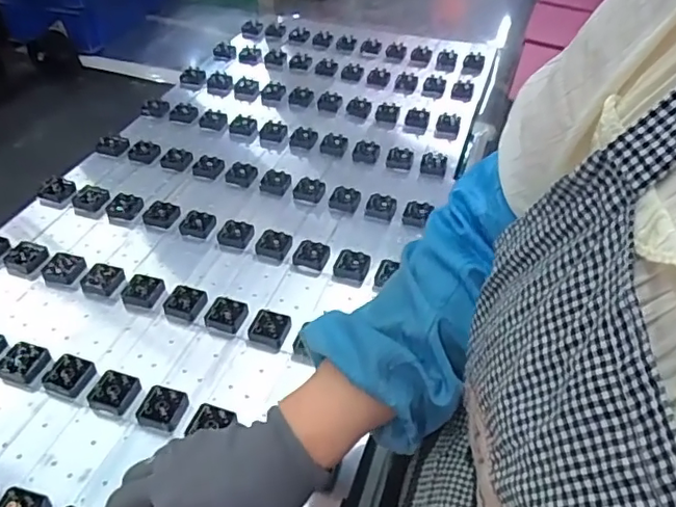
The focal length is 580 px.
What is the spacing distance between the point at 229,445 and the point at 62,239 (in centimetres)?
44.9

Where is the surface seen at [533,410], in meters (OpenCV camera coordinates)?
(0.079, 0.064, 0.235)

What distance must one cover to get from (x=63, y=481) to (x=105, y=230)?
33.1 cm

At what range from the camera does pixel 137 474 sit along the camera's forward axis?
377 mm

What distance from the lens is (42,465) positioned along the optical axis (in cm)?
48.4

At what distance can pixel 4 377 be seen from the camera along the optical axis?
0.542 meters

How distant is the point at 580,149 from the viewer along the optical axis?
270 mm

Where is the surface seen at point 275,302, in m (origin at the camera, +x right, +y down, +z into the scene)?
(-0.069, 0.054, 0.635)

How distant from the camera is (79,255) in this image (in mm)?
684

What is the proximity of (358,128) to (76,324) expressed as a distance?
0.510 meters

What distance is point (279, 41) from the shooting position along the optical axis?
46.15 inches

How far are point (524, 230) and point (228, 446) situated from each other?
0.234 metres

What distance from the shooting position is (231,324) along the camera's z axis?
0.596 m

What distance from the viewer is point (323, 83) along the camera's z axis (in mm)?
1026

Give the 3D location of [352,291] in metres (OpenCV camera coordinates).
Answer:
(0.016, 0.042, 0.640)

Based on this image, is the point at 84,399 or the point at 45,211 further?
the point at 45,211

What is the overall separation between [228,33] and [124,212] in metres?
0.744

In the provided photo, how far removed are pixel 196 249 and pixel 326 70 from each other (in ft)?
1.727

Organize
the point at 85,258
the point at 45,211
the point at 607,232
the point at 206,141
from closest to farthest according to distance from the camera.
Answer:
the point at 607,232, the point at 85,258, the point at 45,211, the point at 206,141

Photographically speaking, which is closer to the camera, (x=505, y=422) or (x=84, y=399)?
(x=505, y=422)

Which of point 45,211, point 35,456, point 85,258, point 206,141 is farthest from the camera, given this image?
point 206,141

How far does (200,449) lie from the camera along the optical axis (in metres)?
0.384

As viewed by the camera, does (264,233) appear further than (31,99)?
No
